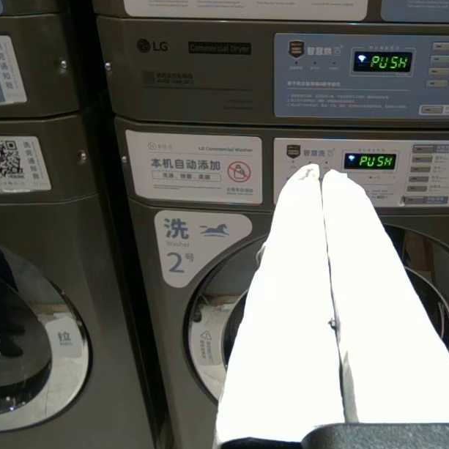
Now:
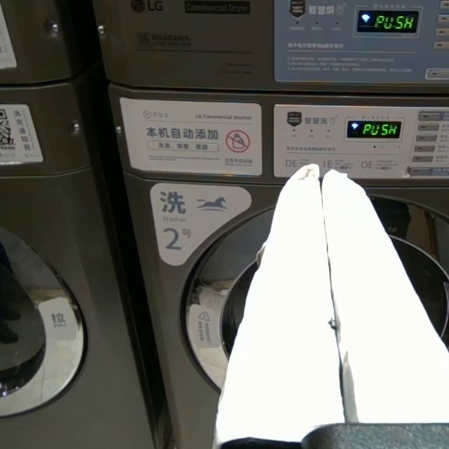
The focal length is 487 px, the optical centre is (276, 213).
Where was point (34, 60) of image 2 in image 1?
[43, 95]
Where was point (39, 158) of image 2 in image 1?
[47, 186]
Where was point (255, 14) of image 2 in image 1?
[255, 54]
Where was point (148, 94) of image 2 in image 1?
[153, 127]
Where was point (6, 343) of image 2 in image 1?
[11, 358]
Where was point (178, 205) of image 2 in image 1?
[181, 231]
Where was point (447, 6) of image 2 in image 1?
[439, 48]
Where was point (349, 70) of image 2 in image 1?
[346, 106]
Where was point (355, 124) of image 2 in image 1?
[352, 156]
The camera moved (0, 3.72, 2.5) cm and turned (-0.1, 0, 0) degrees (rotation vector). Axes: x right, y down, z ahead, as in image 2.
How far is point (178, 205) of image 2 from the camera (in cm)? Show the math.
Same point in image 1: (181, 231)
Lens distortion: small
With the camera's turn undone = (181, 231) rotated by (0.1, 0, 0) degrees = (181, 230)
Disparity in y = 230 - 205 = 25 px
Pixels from centre = 230 - 213 = 17 px
Depth = (focal length * move down - pixels from centre * move ahead) / disparity = (487 * 3.72 - 17 * 2.5) / 25 = (1811.64 - 42.5) / 25 = 1769.14 / 25 = 70.8 cm
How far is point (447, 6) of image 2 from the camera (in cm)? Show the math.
Same point in image 1: (439, 48)
Lens distortion: small
With the camera's turn undone = (439, 48) rotated by (0.1, 0, 0) degrees = (439, 47)
Disparity in y = 47 - 6 = 41 px
Pixels from centre = 47 - 213 = -166 px
Depth = (focal length * move down - pixels from centre * move ahead) / disparity = (487 * 3.72 - (-166) * 2.5) / 41 = (1811.64 - (-415)) / 41 = 2226.64 / 41 = 54.3 cm
